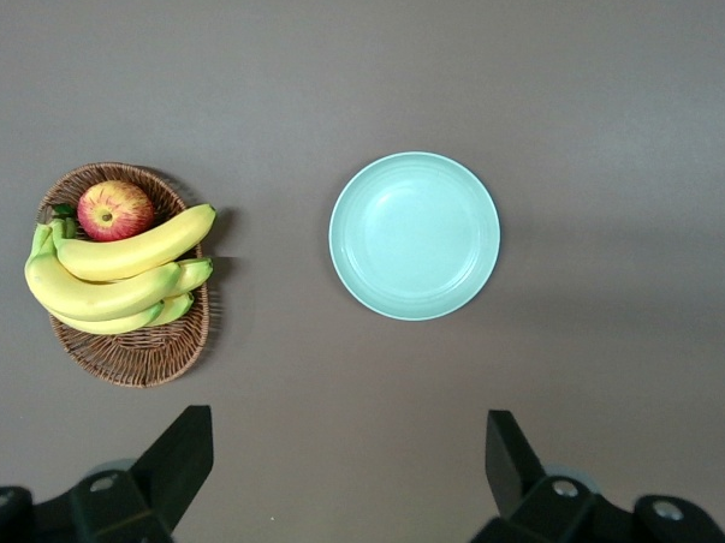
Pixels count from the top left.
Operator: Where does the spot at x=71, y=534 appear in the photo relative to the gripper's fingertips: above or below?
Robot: The spot at x=71, y=534 appears below the gripper's fingertips in the photo.
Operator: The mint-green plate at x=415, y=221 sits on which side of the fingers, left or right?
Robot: Measured against the claw, the mint-green plate at x=415, y=221 lies right.
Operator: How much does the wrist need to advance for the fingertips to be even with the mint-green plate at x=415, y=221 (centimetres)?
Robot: Moving straight along its axis, the tool tip reaches the level of the mint-green plate at x=415, y=221 after 40.4 cm.
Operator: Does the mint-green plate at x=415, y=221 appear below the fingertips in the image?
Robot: No.
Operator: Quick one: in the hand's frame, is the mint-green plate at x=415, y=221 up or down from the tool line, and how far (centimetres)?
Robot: The gripper's vertical error to the mint-green plate at x=415, y=221, expressed in its own frame, is 7.3 cm up.
